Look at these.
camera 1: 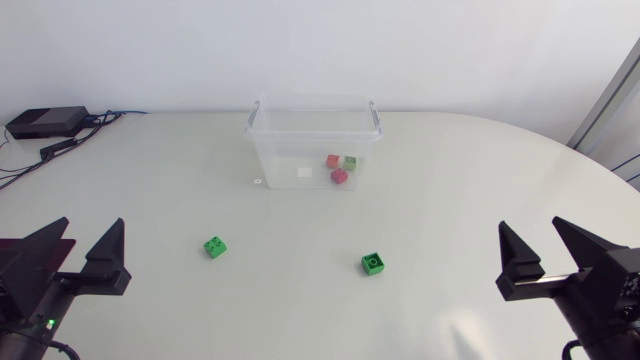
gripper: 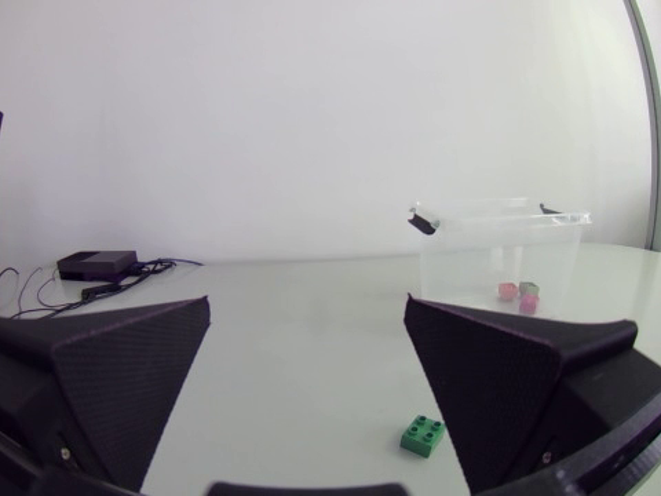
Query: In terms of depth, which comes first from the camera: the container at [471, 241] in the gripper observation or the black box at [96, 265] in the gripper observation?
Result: the container
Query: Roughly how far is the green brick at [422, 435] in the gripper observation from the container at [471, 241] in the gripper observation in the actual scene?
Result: 23.8 cm
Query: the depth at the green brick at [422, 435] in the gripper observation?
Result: 23.9 cm
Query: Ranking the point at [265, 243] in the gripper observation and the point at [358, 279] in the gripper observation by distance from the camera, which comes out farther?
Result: the point at [265, 243] in the gripper observation
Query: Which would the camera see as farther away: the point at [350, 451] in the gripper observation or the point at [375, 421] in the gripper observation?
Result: the point at [375, 421] in the gripper observation
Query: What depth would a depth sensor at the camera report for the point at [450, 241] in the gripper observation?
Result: 37.2 cm
